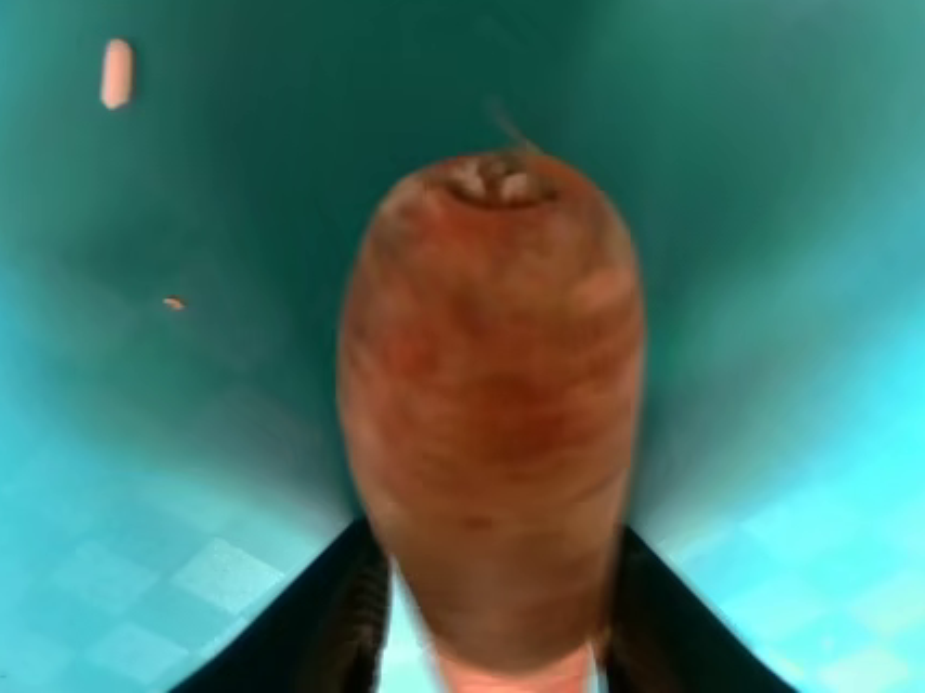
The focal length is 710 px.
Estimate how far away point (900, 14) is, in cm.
6.3
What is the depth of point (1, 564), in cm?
9.7
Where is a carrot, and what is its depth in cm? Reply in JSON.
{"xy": [494, 312], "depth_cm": 6.8}
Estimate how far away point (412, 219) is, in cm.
6.9
